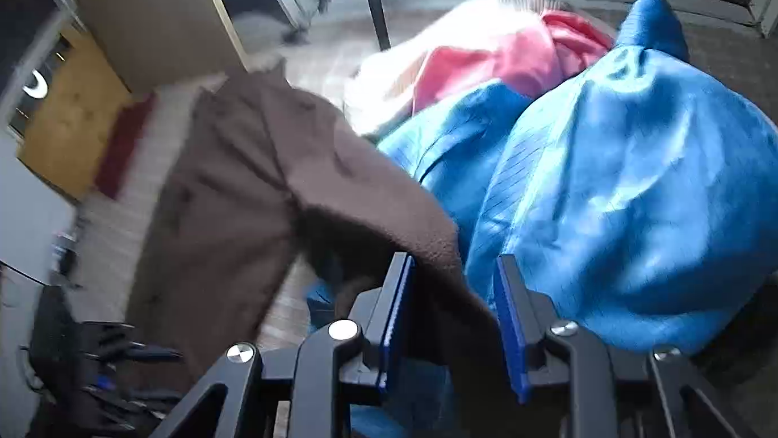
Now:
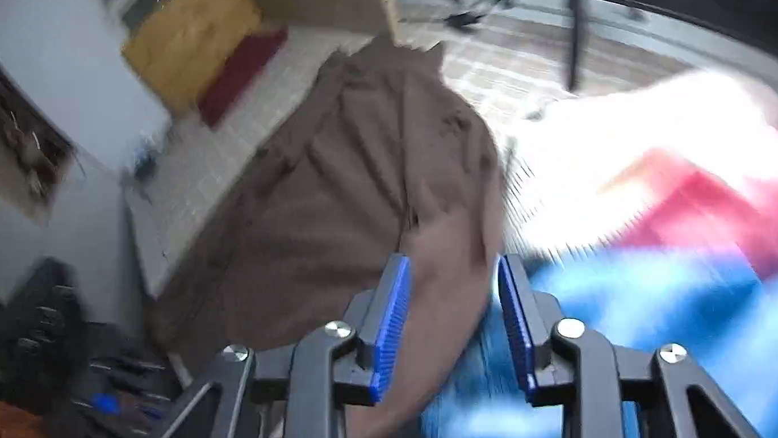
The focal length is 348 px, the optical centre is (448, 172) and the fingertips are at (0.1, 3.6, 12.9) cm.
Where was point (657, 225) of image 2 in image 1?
[437, 94]
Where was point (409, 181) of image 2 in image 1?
[281, 162]
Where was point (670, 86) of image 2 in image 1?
[448, 16]
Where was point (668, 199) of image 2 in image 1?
[442, 75]
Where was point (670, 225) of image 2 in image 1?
[446, 89]
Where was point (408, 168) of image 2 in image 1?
[278, 154]
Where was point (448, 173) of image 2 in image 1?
[307, 144]
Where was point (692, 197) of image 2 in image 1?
[459, 68]
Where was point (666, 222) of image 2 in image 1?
[443, 90]
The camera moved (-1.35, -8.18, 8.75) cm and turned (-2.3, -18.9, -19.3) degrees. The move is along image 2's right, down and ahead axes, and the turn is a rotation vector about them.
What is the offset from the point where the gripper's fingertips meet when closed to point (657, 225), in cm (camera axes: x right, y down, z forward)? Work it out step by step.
Match in image 1: (437, 94)
Lens distortion: too large to triangulate
Estimated depth ≈ 15.0 cm
Right of the camera ≈ 10.5 cm
Down from the camera ≈ 2.7 cm
Offset = (right, down, depth) - fingertips = (10.5, 2.7, 15.0) - (0.1, 3.6, 12.9) = (10.4, -0.9, 2.1) cm
Between the fingers? no
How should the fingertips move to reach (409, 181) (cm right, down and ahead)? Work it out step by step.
Match in image 1: (281, 162)
Lens distortion: too large to triangulate
Estimated depth ≈ 34.7 cm
Right of the camera = (x - centre x) * depth / focal length = (409 - 448) * 34.7 / 348 = -3.9 cm
Down from the camera = (y - centre y) * depth / focal length = (181 - 172) * 34.7 / 348 = 0.9 cm
Offset = (right, down, depth) - fingertips = (-3.9, 0.9, 34.7) - (0.1, 3.6, 12.9) = (-4.0, -2.7, 21.8) cm
Between the fingers? no
